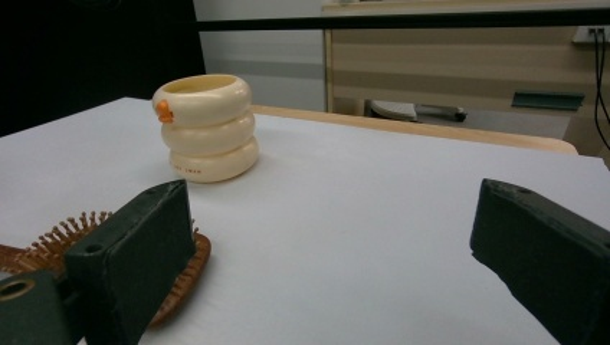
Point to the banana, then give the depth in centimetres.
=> I can't answer that: there isn't a banana in the photo.
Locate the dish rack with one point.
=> This photo doesn't show any dish rack.
Point to the cup, then give the depth in centimetres.
=> (207, 127), 30.9 cm
